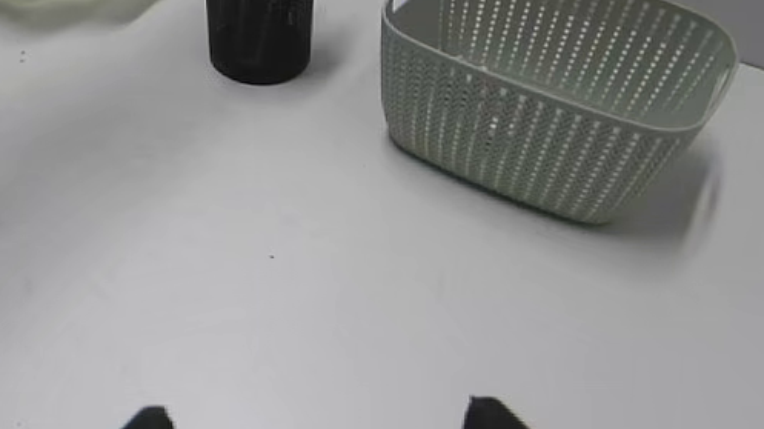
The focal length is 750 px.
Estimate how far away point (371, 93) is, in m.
0.56
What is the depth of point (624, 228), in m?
0.49
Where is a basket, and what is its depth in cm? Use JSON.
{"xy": [595, 94], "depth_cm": 55.6}
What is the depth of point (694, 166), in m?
0.53
